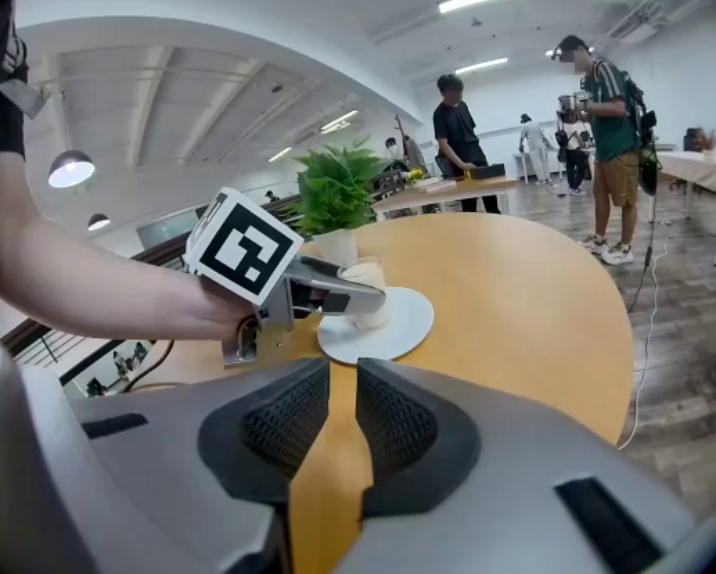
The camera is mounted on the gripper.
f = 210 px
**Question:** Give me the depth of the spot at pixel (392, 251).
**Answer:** About 20.2 inches.

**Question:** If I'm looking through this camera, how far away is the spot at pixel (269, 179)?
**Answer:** 210.9 inches or so.

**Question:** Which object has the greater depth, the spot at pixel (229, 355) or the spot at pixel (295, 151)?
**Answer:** The more distant is the spot at pixel (295, 151).

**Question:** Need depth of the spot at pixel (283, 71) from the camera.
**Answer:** The depth is 92.3 inches.

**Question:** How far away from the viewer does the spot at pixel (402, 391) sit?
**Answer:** It's 3.1 inches away.

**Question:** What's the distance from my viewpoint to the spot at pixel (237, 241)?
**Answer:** I'd estimate 5.4 inches.

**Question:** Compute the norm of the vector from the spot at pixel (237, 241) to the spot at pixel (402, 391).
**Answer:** ~5.5 inches

